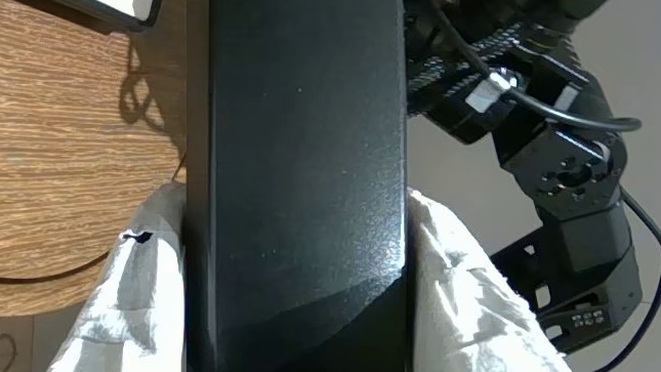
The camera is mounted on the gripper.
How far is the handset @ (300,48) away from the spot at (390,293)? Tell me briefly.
The 3D distance between the handset @ (300,48) and the spot at (390,293) comes to 37 millimeters.

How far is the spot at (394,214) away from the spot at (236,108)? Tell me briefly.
The 3D distance between the spot at (394,214) and the spot at (236,108) comes to 28 millimeters.

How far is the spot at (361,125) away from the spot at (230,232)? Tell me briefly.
The 3D distance between the spot at (361,125) and the spot at (230,232) comes to 24 millimeters.

